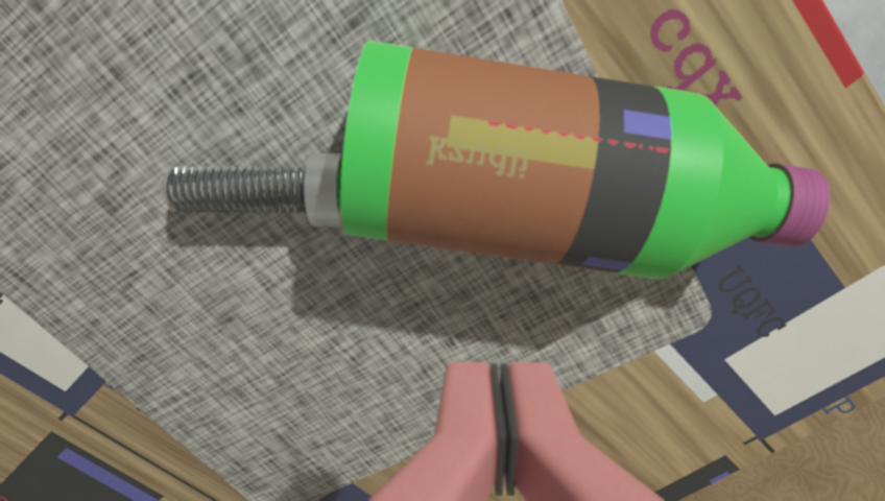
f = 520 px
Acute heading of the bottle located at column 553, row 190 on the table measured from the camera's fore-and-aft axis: 85 deg
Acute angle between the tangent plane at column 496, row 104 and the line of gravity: 43 deg
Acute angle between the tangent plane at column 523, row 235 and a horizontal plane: 23 deg
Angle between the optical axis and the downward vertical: 28 deg
